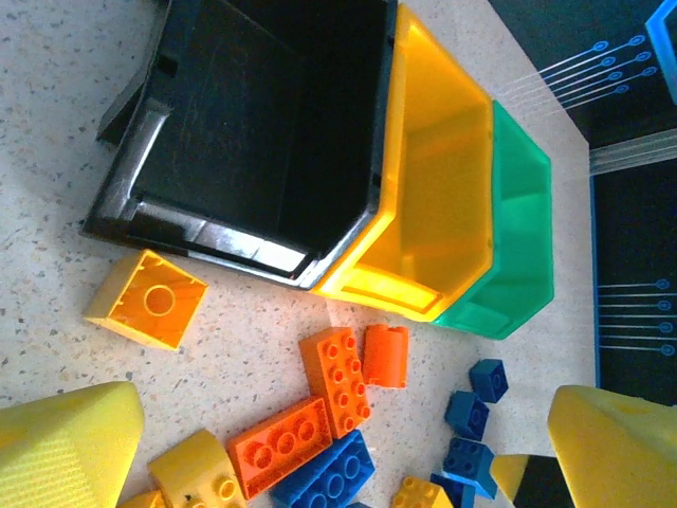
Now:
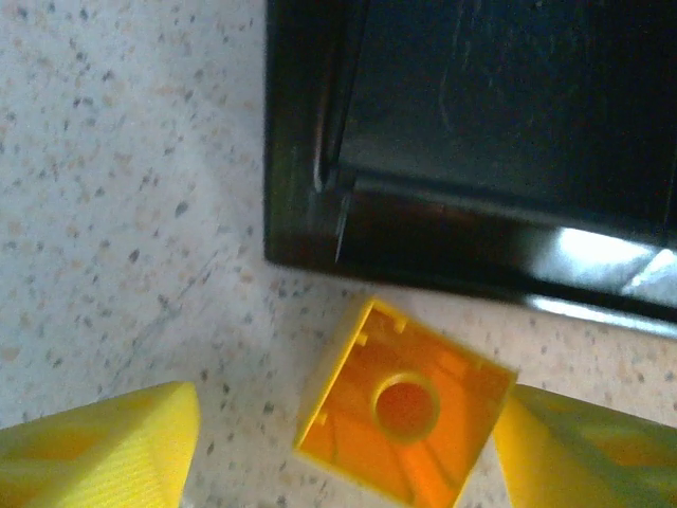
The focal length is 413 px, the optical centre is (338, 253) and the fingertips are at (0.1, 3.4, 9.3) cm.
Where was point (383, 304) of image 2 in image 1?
[152, 253]
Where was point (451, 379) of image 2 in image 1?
[179, 288]
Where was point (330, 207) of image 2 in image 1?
[129, 208]
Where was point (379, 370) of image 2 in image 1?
[147, 283]
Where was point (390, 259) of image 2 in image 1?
[152, 236]
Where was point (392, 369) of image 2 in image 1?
[154, 282]
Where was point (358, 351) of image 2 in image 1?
[138, 273]
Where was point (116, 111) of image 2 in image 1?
out of view
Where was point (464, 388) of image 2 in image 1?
[185, 291]
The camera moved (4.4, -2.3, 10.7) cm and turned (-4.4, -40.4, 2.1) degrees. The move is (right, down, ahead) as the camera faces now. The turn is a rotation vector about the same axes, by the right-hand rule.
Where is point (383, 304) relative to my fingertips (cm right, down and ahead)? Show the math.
In image 1: (152, 253)
Lens distortion: small
With the camera's turn undone = (152, 253) rotated by (4.4, 40.4, -2.1) degrees = (457, 222)
Disparity in y = 222 - 304 = -82 px
Pixels from centre = 222 - 253 = -31 px
Depth = (focal length * move down - pixels from centre * move ahead) / disparity = (413 * (-2.3) - (-31) * 10.7) / (-82) = (-949.9 - (-331.7)) / (-82) = -618.2 / (-82) = 7.5 cm
Right of the camera = (x - centre x) * depth / focal length = (383 - 338) * 7.5 / 413 = 0.8 cm
Down from the camera = (y - centre y) * depth / focal length = (304 - 253) * 7.5 / 413 = 0.9 cm
From the fingertips = (right, down, depth) - fingertips = (0.8, 0.9, 7.5) - (0.1, 3.4, 9.3) = (0.7, -2.5, -1.8) cm
Would closing now pinch that exact spot? no
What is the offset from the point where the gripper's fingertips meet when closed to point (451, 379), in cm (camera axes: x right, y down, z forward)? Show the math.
In image 1: (179, 288)
Lens distortion: small
With the camera's turn undone = (179, 288) rotated by (4.4, 40.4, -2.1) degrees = (484, 255)
Disparity in y = 255 - 379 = -124 px
Pixels from centre = 255 - 253 = 2 px
Depth = (focal length * move down - pixels from centre * move ahead) / disparity = (413 * (-2.3) - 2 * 10.7) / (-124) = (-949.9 - 21.4) / (-124) = -971.3 / (-124) = 7.8 cm
Right of the camera = (x - centre x) * depth / focal length = (451 - 338) * 7.8 / 413 = 2.1 cm
Down from the camera = (y - centre y) * depth / focal length = (379 - 253) * 7.8 / 413 = 2.4 cm
From the fingertips = (right, down, depth) - fingertips = (2.1, 2.4, 7.8) - (0.1, 3.4, 9.3) = (2.0, -1.0, -1.5) cm
Would closing now pinch that exact spot? maybe
